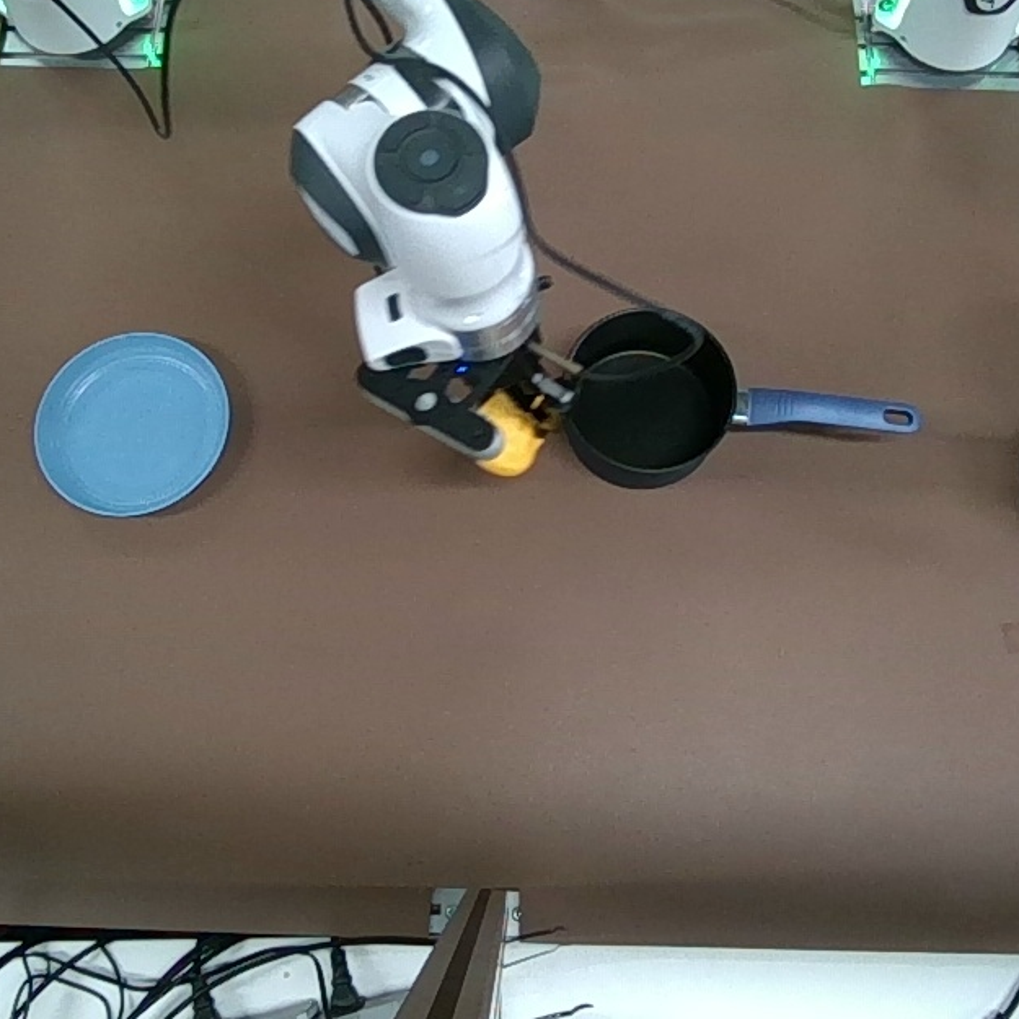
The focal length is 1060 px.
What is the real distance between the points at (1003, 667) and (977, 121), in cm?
62.5
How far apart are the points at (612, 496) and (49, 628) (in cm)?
57.3
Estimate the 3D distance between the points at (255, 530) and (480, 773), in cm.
32.7
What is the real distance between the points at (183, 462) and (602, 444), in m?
0.432
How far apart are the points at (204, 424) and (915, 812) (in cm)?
79.1
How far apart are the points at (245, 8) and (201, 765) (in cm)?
87.2
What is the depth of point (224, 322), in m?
1.148
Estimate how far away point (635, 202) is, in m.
1.195
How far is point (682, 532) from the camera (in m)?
1.077
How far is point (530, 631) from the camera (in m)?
1.043
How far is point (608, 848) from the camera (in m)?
0.981
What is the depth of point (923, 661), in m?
1.033
